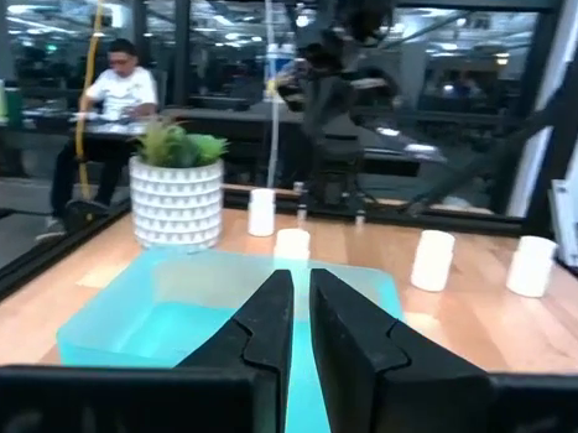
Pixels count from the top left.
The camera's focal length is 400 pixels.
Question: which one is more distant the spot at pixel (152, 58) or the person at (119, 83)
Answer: the spot at pixel (152, 58)

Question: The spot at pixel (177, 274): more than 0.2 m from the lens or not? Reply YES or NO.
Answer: YES

